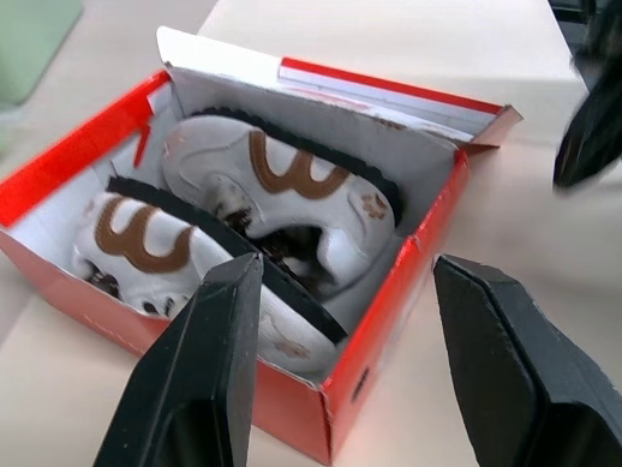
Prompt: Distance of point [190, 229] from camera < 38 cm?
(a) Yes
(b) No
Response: a

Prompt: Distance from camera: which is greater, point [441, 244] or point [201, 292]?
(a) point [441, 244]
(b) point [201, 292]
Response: a

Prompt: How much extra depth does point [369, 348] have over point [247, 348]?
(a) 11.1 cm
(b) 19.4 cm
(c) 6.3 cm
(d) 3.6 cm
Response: a

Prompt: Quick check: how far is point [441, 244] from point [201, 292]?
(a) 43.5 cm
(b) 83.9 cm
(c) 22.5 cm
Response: c

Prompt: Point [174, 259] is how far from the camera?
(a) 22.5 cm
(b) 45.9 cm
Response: a

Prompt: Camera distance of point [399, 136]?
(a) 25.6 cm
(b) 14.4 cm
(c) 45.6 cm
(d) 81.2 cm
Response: a

